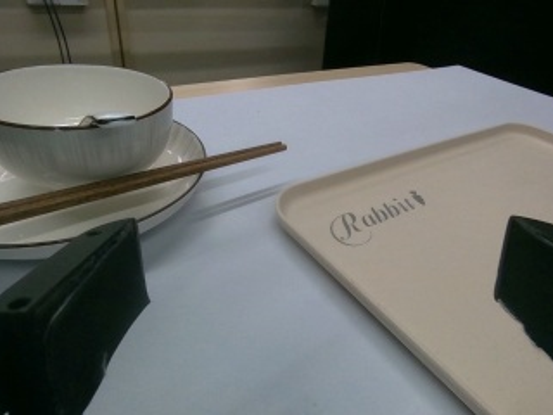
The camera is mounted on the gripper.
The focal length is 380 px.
The actual distance between the surface at (384, 222) and the bowl @ (64, 116) is close to 9.7 inches.
The distance from the camera to the bowl @ (64, 116) is 10.8 inches.
From the viewpoint of this photo, the surface at (139, 381) is 6.4 inches away.
Measured from the camera, the surface at (92, 44) is 55.3 inches away.
Between the surface at (384, 222) and the surface at (73, 286), the more distant from the lens is the surface at (384, 222).
From the lens, the surface at (489, 300) is about 8.7 inches away.
Measured from the camera, the surface at (76, 173) is 8.3 inches away.
